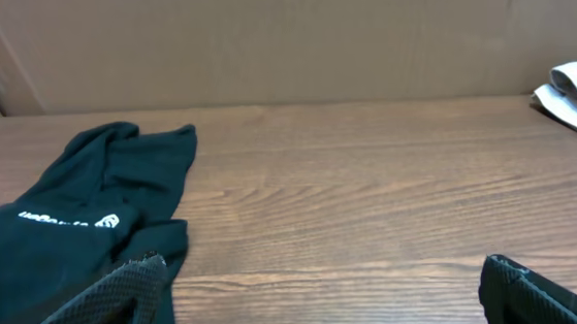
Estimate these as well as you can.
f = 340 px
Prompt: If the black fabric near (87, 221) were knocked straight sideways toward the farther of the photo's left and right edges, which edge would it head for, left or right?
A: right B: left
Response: A

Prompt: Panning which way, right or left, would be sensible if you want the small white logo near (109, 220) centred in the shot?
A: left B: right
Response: A

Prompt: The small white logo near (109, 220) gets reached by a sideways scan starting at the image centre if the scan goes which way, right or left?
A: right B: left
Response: B

